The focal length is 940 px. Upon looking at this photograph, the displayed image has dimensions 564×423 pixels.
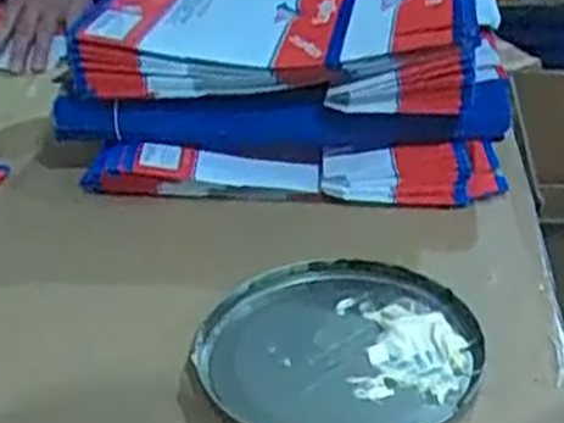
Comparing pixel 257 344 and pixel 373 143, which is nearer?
pixel 257 344

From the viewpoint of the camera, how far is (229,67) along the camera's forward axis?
0.67m

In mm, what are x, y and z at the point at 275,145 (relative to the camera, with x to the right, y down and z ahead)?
(-5, -50, 718)

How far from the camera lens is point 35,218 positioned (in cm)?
71.1

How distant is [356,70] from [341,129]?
0.173 ft

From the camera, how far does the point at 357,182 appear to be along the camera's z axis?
705 mm

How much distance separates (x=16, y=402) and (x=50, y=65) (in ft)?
1.06

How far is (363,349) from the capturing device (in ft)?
1.86

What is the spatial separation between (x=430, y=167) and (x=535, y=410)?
0.23m

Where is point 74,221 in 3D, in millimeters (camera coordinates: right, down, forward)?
(-154, 7, 709)

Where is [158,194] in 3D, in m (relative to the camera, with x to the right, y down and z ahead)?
(-0.093, -0.013, 0.718)

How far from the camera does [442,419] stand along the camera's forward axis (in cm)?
51.1

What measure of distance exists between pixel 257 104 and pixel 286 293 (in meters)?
0.16

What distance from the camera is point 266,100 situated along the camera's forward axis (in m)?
0.70

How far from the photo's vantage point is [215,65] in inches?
26.38

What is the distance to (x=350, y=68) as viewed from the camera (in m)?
0.67

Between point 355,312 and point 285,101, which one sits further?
point 285,101

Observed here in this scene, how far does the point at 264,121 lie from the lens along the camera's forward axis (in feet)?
2.31

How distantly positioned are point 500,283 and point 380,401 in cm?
15.5

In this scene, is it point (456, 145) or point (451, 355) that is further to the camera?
point (456, 145)

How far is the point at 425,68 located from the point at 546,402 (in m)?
0.25
